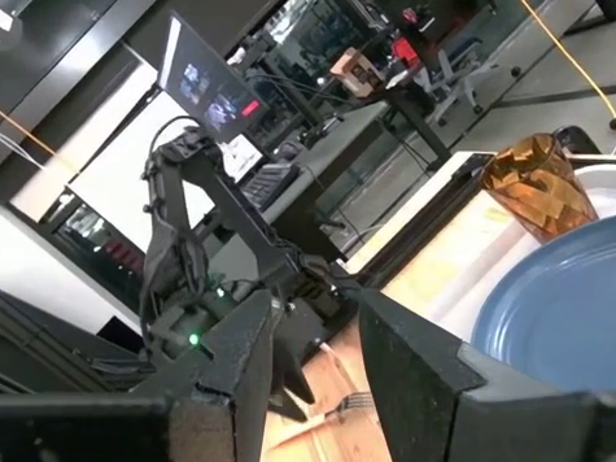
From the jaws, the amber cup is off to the right as seen in the photo.
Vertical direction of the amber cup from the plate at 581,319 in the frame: up
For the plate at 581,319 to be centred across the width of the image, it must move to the left.
